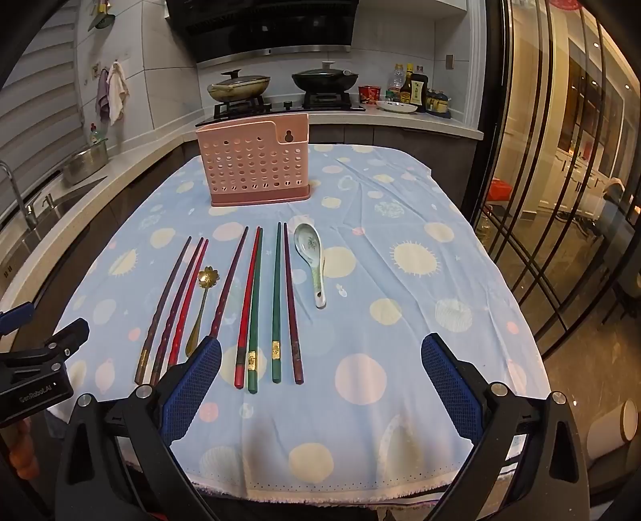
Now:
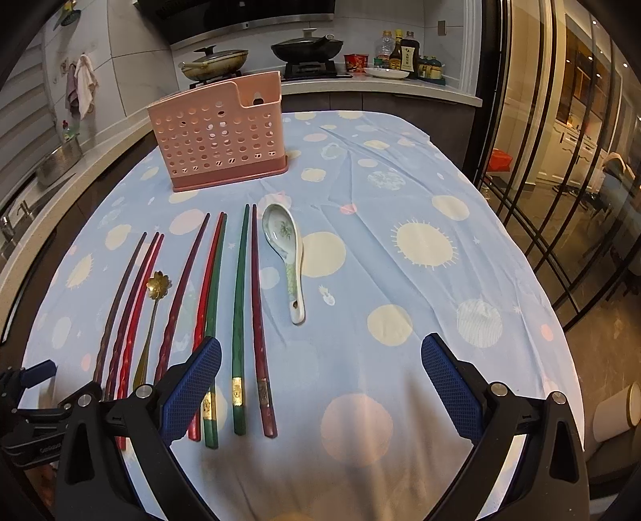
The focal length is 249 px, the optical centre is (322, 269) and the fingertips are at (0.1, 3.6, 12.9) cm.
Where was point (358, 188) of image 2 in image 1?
[367, 215]
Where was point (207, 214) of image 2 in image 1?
[246, 227]
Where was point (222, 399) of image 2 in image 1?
[263, 356]
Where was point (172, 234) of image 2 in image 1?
[216, 240]
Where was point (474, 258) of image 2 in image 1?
[454, 270]
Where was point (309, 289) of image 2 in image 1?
[328, 285]
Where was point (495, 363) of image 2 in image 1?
[466, 345]
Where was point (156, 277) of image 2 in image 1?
[206, 271]
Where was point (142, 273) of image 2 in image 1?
[191, 267]
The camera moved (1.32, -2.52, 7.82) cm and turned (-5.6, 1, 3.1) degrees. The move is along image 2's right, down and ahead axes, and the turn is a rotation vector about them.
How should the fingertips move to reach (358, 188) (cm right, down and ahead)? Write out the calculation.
In image 1: (367, 215)
Lens distortion: small
With the camera's turn undone = (367, 215) rotated by (5.6, -1, -3.1) degrees = (360, 187)
Parallax in x = 360 - 358 = 2 px, too small to triangulate
Estimated depth ~ 29.4 cm
Right of the camera ~ 4.5 cm
Down from the camera ~ -10.0 cm
From the fingertips = (right, down, depth) - fingertips = (4.5, -10.0, 29.4) - (0.1, 3.6, 12.9) = (4.4, -13.6, 16.5) cm
Would closing now pinch that exact spot? no
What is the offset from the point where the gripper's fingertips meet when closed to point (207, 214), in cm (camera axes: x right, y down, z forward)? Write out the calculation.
In image 1: (246, 227)
Lens distortion: too large to triangulate
Estimated depth ~ 26.9 cm
Right of the camera ~ -13.6 cm
Down from the camera ~ -6.5 cm
From the fingertips = (right, down, depth) - fingertips = (-13.6, -6.5, 26.9) - (0.1, 3.6, 12.9) = (-13.7, -10.1, 14.0) cm
Would closing now pinch that exact spot? no
